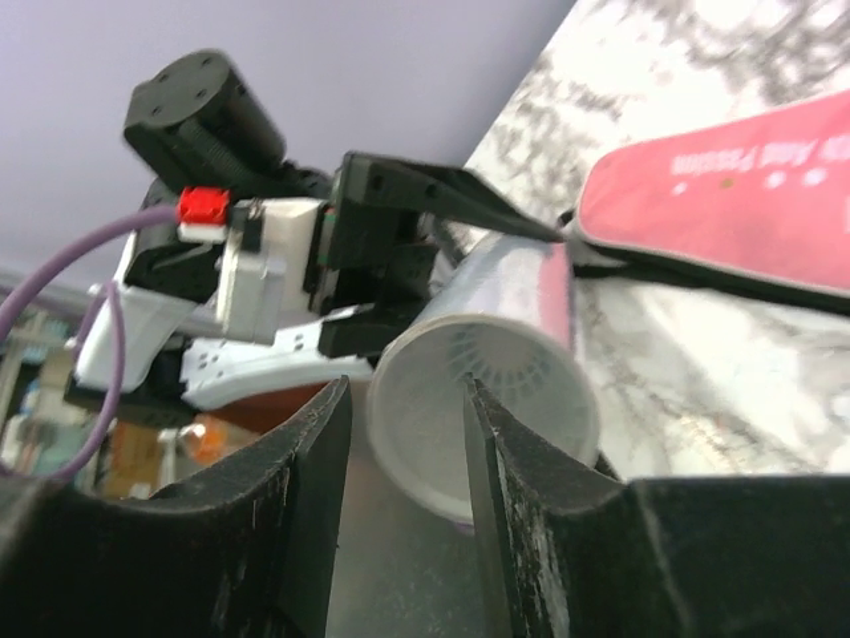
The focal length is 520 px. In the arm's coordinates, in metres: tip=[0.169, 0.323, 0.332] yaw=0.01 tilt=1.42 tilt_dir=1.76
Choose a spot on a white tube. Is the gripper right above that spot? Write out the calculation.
White tube: at (518, 311)
Going straight down, the gripper lands at: (798, 491)
Gap right in the picture ≈ 0.016 m (as if seen from straight overhead; perspective puts the point's pixel left of the landing spot)
Gap up in the picture ≈ 0.030 m
Picture right, in the arm's axes = (cos(yaw), sin(yaw)) = (cos(0.01), sin(0.01)) = (1.000, 0.010)
Picture up, in the arm's axes = (-sin(yaw), cos(yaw)) = (-0.010, 1.000)
Move = gap right * picture right + gap up * picture up = 0.016 * (1.000, 0.010) + 0.030 * (-0.010, 1.000) = (0.016, 0.030) m
New position = tip + move = (0.169, 0.323) + (0.016, 0.030) = (0.185, 0.353) m
Distance to move = sqrt(0.016^2 + 0.030^2) = 0.034 m
Lined up (within 0.02 m)? 0.034 >= 0.02, so no
